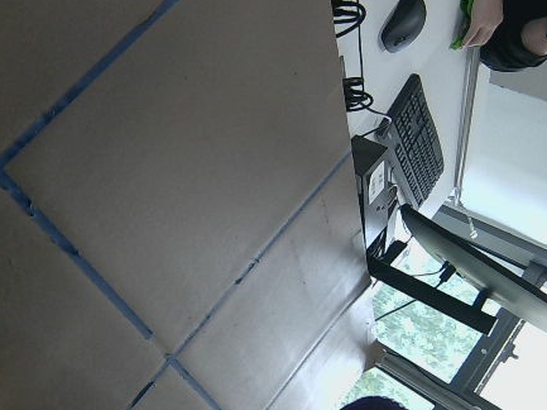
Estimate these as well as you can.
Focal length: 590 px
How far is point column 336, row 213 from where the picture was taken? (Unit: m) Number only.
0.942

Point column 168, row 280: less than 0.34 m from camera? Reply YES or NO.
NO

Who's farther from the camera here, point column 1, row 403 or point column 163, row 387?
point column 163, row 387

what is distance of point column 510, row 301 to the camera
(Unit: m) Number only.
1.129

